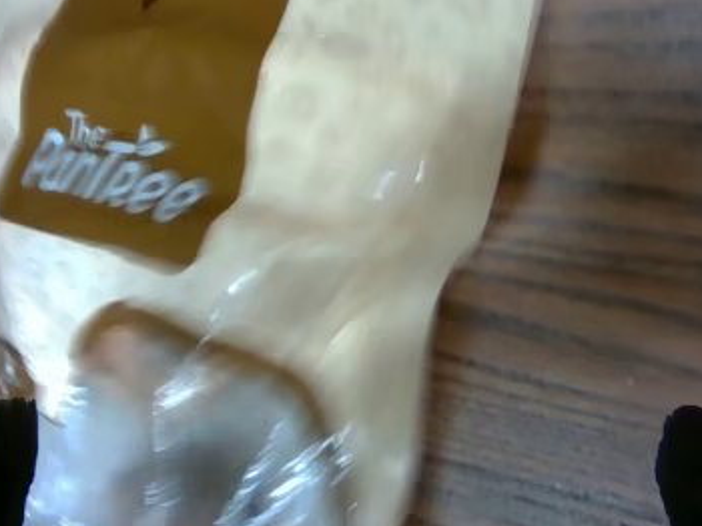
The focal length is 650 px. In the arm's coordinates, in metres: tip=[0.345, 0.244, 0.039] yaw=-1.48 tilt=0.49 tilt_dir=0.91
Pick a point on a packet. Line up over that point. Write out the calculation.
Packet: pixel (233, 103)
Spot straight below the gripper: (426, 348)
Error right in the picture ≈ -0.035 m
Error up in the picture ≈ 0.049 m
Picture right, in the arm's axes = (cos(yaw), sin(yaw)) = (cos(-1.48), sin(-1.48)) = (0.091, -0.996)
Picture up, in the arm's axes = (-sin(yaw), cos(yaw)) = (0.996, 0.091)
Move = error right × picture right + error up × picture up = -0.035 × (0.091, -0.996) + 0.049 × (0.996, 0.091) = (0.046, 0.039) m
Goal = tip + move = (0.345, 0.244) + (0.046, 0.039) = (0.391, 0.283) m
Distance to move = √(0.046² + 0.039²) = 0.060 m
Lined up before moving (within 0.02 m)? 0.060 ≥ 0.02, so no
